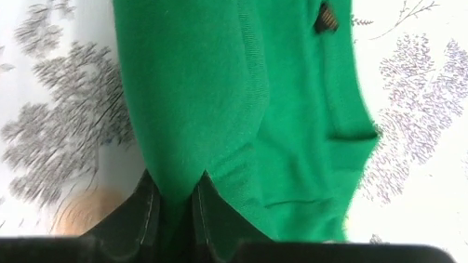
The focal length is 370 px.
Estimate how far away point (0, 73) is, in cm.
16.4
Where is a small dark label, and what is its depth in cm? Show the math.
Position in the image: (324, 16)
Opposite edges: (322, 2), (327, 31)
Apparent size = √((327 - 322)² + (31 - 2)²) = 29 px
Actual size ≈ 1.6 cm
Distance = focal length × actual size / apparent size = 370 × 1.6 / 29 = 20.4 cm
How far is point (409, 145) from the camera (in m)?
0.254
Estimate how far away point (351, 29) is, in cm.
21.7
